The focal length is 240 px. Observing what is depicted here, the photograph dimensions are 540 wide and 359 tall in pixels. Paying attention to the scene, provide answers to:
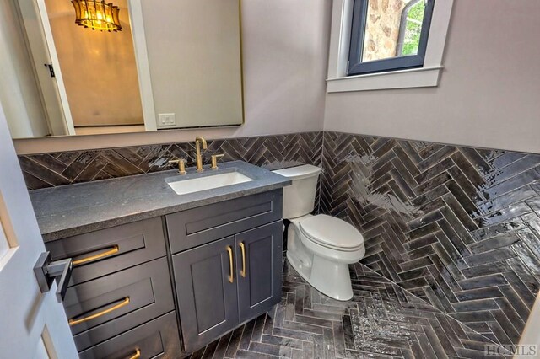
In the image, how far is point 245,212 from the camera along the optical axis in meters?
1.25

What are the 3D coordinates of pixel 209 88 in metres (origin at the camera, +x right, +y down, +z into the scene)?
(-0.39, -0.59, 1.59)

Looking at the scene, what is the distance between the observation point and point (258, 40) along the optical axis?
5.54ft

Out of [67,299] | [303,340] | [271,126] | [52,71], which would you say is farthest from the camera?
[271,126]

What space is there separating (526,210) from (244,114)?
1.65 meters

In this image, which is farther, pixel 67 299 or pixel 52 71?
pixel 52 71

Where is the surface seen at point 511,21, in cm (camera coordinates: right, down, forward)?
(112, -73, 113)

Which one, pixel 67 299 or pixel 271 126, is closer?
pixel 67 299

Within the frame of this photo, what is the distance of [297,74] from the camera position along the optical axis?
192cm

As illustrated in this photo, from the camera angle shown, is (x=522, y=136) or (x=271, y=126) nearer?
(x=522, y=136)

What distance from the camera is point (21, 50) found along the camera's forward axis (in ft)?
3.58

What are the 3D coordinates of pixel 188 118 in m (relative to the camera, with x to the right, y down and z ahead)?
(-0.51, -0.39, 1.54)

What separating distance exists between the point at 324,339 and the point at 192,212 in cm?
109

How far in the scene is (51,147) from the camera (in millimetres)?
1218

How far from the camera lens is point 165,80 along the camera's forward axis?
1.44 metres

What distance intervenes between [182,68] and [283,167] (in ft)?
3.34

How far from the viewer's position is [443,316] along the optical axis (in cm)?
155

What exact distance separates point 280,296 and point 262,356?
330 millimetres

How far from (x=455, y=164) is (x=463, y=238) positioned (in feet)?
1.41

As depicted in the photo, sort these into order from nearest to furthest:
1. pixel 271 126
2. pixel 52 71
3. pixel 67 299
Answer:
pixel 67 299, pixel 52 71, pixel 271 126

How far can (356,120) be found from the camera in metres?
1.89

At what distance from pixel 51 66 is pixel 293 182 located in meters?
1.49

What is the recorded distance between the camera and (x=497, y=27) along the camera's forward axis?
3.84ft
